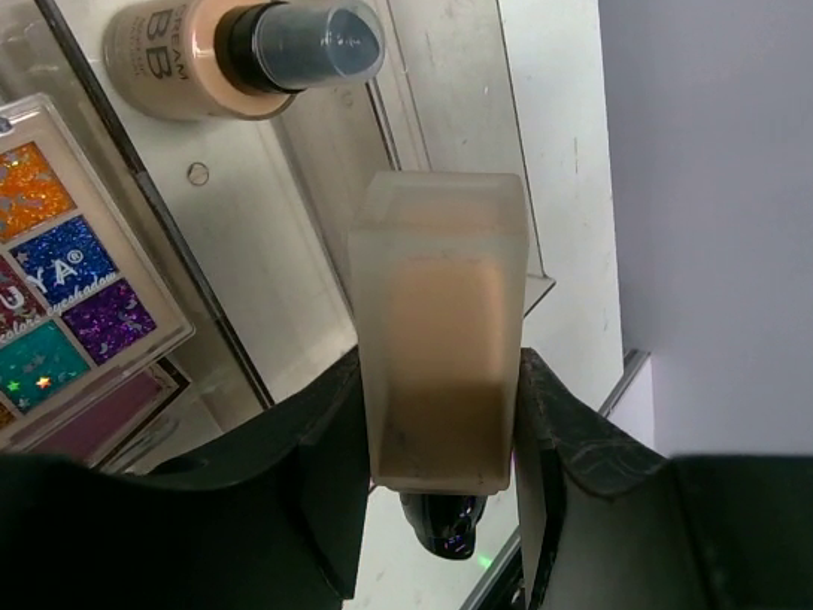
Does a tool sliding straight from the multicolour palette to the square tan bottle at <436, 240> move toward the image's right edge?
A: yes
B: no
=> A
If a scanner read the photo column by column starting from the left, which would it reach first: the multicolour palette or the square tan bottle at <436, 240>?
A: the square tan bottle
B: the multicolour palette
=> B
If the camera moved only as far as the multicolour palette is away, would it still fall short of the square tan bottle at <436, 240>?
A: yes
B: no
=> B
If the multicolour palette and the square tan bottle at <436, 240> were slid sideways until both sat on one line of sight from the camera, which would block the view of the other, the multicolour palette or the square tan bottle at <436, 240>?
A: the square tan bottle
B: the multicolour palette
=> A
